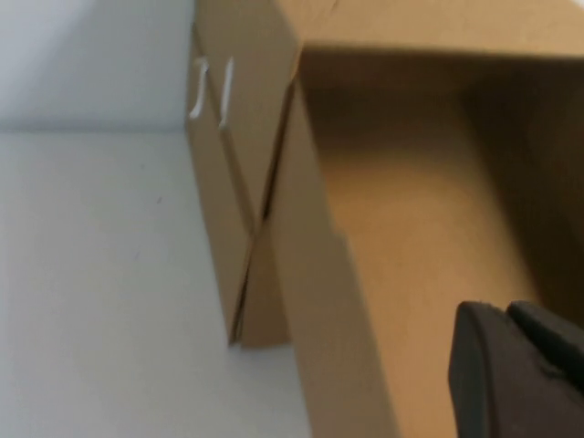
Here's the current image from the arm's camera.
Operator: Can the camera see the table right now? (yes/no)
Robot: yes
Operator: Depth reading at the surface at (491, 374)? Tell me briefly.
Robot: The depth of the surface at (491, 374) is 8.7 centimeters.
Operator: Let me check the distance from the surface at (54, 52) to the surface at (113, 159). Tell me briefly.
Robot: Measured in 3D, the distance from the surface at (54, 52) to the surface at (113, 159) is 12.2 centimeters.
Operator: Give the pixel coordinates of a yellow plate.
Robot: I can't tell, because I don't see any yellow plate.
